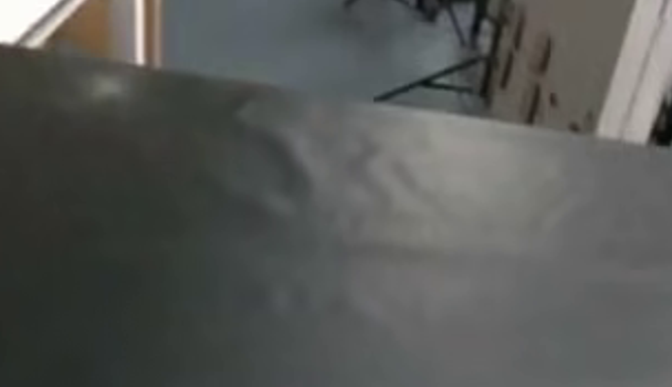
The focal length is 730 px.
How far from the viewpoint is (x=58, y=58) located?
1.838 ft

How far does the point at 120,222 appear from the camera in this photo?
1.325 feet

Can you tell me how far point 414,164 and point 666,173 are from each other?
207mm

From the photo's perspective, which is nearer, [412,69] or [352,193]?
[352,193]

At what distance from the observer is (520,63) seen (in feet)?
6.003

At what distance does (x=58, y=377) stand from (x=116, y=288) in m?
0.059

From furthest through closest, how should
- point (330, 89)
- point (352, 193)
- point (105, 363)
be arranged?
point (330, 89) → point (352, 193) → point (105, 363)

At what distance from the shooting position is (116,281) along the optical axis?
364 millimetres

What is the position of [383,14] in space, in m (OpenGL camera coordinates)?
(0.228, 0.810, -3.391)

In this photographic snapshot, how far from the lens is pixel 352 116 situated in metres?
0.547

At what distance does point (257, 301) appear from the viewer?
36.2 centimetres

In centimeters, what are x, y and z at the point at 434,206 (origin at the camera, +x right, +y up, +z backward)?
(6.3, -0.9, -45.5)

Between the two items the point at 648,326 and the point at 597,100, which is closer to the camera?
the point at 648,326

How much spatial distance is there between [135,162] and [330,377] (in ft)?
0.661

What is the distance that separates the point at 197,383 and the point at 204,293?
59 millimetres

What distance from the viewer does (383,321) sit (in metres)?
0.359

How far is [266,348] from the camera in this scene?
336 mm

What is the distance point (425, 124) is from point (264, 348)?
0.873 feet

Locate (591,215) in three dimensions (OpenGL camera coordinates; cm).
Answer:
(17.3, -1.4, -47.3)

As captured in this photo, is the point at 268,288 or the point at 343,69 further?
the point at 343,69

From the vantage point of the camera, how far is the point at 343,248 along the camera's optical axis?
16.06 inches

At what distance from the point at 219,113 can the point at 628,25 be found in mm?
946

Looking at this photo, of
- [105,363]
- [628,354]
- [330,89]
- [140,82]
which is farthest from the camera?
[330,89]
